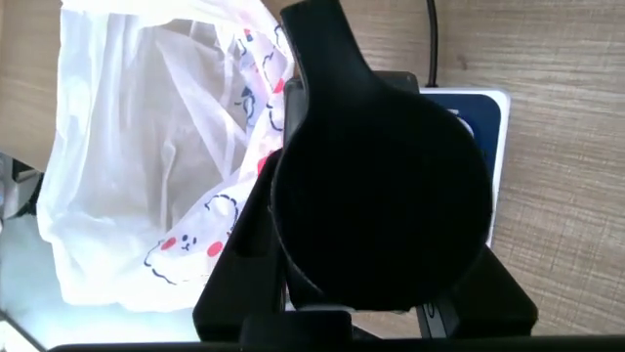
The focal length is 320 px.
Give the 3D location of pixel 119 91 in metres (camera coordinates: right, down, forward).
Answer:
(-0.196, -0.086, 0.324)

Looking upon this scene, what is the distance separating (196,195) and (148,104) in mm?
115

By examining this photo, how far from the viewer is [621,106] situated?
18.1 centimetres

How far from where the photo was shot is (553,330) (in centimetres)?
19.7

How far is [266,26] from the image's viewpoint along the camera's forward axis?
0.22 metres

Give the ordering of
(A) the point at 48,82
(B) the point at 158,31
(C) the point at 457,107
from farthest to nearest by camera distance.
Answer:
(A) the point at 48,82
(B) the point at 158,31
(C) the point at 457,107

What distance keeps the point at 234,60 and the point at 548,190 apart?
275 mm

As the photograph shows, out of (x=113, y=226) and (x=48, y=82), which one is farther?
(x=48, y=82)

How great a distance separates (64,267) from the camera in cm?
30.3

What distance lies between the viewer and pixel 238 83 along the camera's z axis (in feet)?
1.00

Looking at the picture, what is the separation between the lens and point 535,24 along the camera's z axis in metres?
0.20

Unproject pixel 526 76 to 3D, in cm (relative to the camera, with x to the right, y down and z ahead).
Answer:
(13.8, -6.3, 20.3)

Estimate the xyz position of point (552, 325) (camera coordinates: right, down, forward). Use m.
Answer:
(0.150, 0.093, 0.196)

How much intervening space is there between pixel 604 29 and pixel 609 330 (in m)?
0.18

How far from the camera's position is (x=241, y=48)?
301 millimetres

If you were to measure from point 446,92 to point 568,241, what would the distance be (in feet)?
0.41

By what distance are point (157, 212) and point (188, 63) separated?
167mm

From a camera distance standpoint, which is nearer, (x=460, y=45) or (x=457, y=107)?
(x=457, y=107)

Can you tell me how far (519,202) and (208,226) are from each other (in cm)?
22.2

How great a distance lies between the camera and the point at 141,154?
35.4 centimetres

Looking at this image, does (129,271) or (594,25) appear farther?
(129,271)

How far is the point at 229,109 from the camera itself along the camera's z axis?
0.30m

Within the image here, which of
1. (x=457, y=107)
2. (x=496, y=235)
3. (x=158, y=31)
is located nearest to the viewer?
(x=457, y=107)
